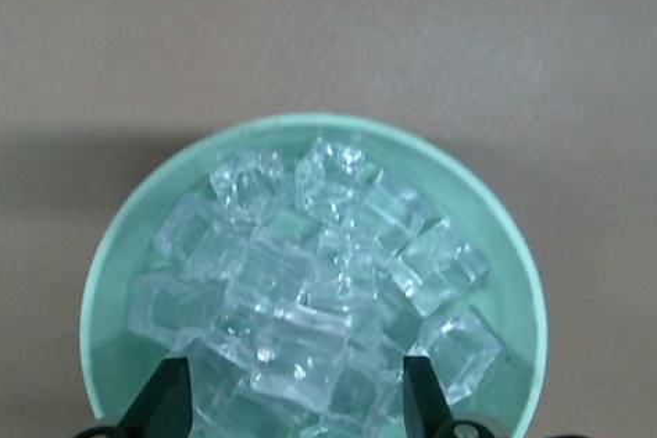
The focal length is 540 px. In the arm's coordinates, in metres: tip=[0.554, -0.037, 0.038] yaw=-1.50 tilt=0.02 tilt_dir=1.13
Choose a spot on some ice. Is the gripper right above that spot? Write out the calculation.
Ice: pixel (315, 295)
Going straight down, the gripper lands at: (298, 359)
Error right in the image ≈ 0.006 m
Error up in the image ≈ 0.022 m
Image right, in the arm's axes = (cos(yaw), sin(yaw)) = (cos(-1.50), sin(-1.50)) = (0.071, -0.997)
Image up, in the arm's axes = (-sin(yaw), cos(yaw)) = (0.997, 0.071)
Move = error right × image right + error up × image up = 0.006 × (0.071, -0.997) + 0.022 × (0.997, 0.071) = (0.022, -0.004) m
New position = tip + move = (0.554, -0.037) + (0.022, -0.004) = (0.576, -0.041) m
Distance to move = √(0.022² + (-0.004)²) = 0.022 m
Lined up (within 0.02 m)? 0.022 ≥ 0.02, so no
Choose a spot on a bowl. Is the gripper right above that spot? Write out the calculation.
Bowl: pixel (106, 281)
Going straight down, the gripper lands at: (298, 359)
Error right in the image ≈ -0.056 m
Error up in the image ≈ 0.031 m
Image right, in the arm's axes = (cos(yaw), sin(yaw)) = (cos(-1.50), sin(-1.50)) = (0.071, -0.997)
Image up, in the arm's axes = (-sin(yaw), cos(yaw)) = (0.997, 0.071)
Move = error right × image right + error up × image up = -0.056 × (0.071, -0.997) + 0.031 × (0.997, 0.071) = (0.027, 0.058) m
New position = tip + move = (0.554, -0.037) + (0.027, 0.058) = (0.581, 0.021) m
Distance to move = √(0.027² + 0.058²) = 0.064 m
Lined up (within 0.02 m)? 0.064 ≥ 0.02, so no
